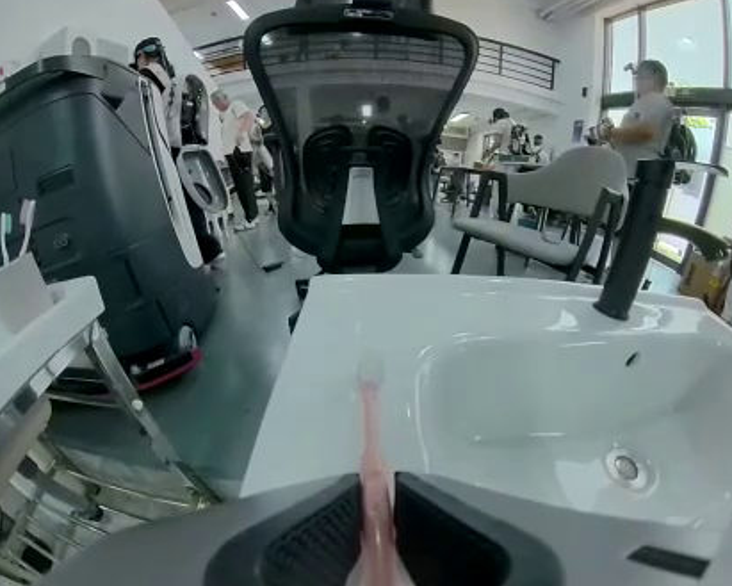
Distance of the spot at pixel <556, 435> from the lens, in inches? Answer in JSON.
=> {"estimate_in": 8.4}
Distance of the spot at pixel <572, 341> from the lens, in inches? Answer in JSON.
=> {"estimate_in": 8.3}
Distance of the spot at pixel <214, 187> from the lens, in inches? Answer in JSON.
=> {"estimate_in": 64.0}
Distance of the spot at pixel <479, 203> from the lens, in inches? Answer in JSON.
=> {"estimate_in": 38.2}
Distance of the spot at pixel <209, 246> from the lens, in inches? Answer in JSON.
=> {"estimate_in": 67.3}
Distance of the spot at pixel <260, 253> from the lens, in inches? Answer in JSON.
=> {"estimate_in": 81.1}
